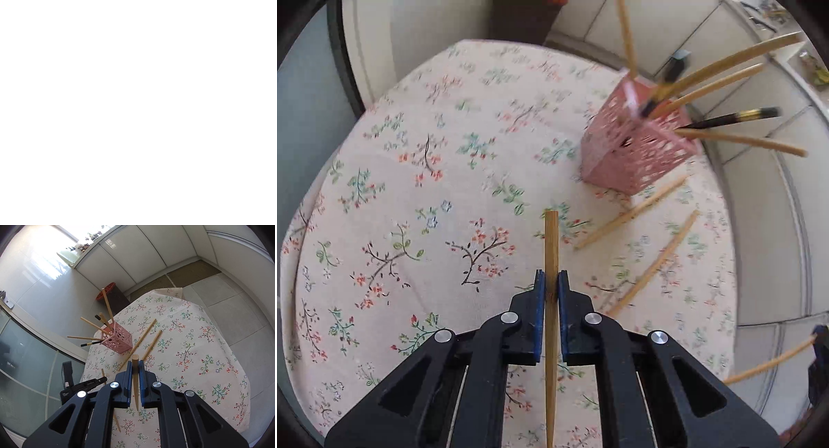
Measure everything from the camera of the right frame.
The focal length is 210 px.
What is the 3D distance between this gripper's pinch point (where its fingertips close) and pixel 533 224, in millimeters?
58

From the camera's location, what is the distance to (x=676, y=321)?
0.630 ft

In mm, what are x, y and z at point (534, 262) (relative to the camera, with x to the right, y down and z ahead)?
(-15, 29, 165)

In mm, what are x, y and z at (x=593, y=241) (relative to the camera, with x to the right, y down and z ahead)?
(36, 15, 186)

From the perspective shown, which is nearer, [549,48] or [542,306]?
[542,306]

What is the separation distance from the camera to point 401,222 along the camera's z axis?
0.139 metres

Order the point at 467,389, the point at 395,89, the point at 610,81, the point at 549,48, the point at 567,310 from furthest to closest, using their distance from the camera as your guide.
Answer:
the point at 549,48, the point at 610,81, the point at 395,89, the point at 567,310, the point at 467,389

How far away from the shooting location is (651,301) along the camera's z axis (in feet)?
0.619

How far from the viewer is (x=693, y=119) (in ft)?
3.077

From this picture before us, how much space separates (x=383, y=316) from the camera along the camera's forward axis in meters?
0.114

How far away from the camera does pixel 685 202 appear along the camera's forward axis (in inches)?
9.77

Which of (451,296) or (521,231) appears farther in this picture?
(521,231)

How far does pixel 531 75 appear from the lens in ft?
0.740

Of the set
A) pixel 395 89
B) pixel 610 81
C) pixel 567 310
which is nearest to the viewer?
pixel 567 310

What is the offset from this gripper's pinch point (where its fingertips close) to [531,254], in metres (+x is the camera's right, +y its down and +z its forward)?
(-0.017, -0.012, 0.036)

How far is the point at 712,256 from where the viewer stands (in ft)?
0.791

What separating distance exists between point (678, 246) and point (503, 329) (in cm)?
22.4

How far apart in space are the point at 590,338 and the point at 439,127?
0.697 feet

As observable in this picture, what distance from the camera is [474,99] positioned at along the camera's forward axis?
7.59 inches

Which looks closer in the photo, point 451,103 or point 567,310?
point 567,310

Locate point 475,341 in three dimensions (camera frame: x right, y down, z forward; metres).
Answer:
(-0.027, 0.040, 0.063)

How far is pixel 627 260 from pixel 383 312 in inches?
8.60

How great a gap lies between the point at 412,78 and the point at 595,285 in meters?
0.319

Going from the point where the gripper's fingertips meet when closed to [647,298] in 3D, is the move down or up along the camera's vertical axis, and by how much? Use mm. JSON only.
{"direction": "down", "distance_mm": 37}

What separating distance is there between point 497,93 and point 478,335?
235 mm

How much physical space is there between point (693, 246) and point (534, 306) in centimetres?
23.6

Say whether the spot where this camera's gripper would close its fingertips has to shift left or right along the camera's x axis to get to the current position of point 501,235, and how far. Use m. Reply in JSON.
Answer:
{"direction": "left", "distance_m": 0.040}
